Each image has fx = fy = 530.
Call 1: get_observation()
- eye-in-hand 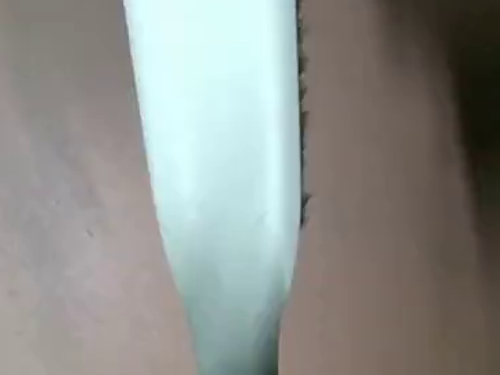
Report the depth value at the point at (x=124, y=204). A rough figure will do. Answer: 31cm
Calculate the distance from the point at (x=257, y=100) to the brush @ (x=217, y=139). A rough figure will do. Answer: 1cm
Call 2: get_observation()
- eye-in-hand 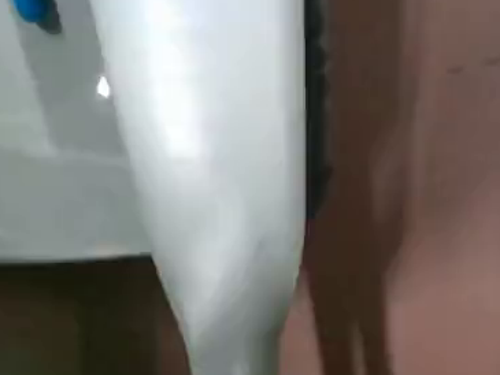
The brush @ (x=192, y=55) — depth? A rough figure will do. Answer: 10cm
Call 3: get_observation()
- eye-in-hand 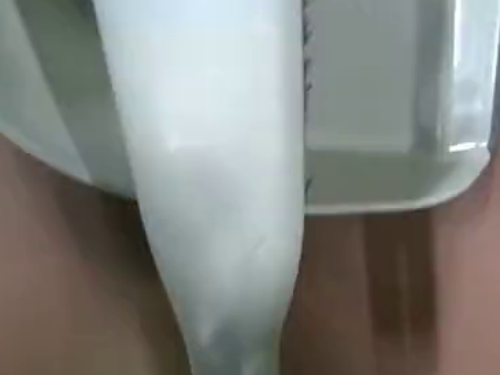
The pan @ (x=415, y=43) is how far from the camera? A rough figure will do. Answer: 18cm
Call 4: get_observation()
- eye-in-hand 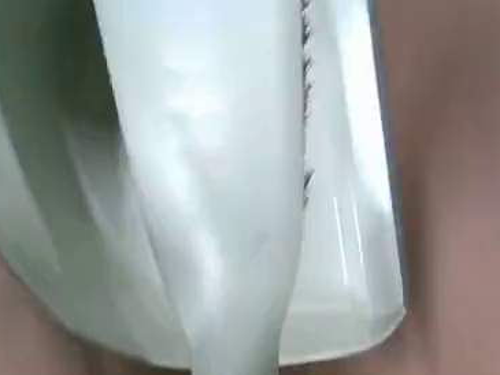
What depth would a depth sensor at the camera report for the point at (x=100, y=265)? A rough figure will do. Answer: 22cm
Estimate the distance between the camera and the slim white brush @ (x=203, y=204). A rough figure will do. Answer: 10cm
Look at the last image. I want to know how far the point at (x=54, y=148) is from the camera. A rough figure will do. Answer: 21cm
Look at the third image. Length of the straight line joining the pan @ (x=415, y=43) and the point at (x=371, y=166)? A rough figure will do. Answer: 4cm
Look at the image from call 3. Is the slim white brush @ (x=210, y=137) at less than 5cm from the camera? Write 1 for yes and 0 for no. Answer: 0
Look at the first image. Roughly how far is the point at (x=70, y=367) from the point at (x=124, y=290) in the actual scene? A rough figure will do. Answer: 7cm
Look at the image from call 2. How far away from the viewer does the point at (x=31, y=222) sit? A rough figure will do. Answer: 17cm
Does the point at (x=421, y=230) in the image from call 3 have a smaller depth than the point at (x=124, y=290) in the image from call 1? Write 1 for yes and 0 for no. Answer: 1
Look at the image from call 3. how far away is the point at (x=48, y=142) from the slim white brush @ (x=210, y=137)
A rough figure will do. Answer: 9cm
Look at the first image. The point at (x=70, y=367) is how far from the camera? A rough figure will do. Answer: 35cm
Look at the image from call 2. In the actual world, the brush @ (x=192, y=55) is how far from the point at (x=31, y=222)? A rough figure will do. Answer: 10cm
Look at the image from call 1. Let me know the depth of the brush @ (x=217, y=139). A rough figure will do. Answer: 10cm
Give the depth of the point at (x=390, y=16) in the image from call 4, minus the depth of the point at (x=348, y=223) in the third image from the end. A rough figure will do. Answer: 6cm
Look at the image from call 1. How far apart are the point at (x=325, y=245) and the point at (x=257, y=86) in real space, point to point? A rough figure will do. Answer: 22cm
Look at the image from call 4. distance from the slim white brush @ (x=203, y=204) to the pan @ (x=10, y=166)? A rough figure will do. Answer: 13cm
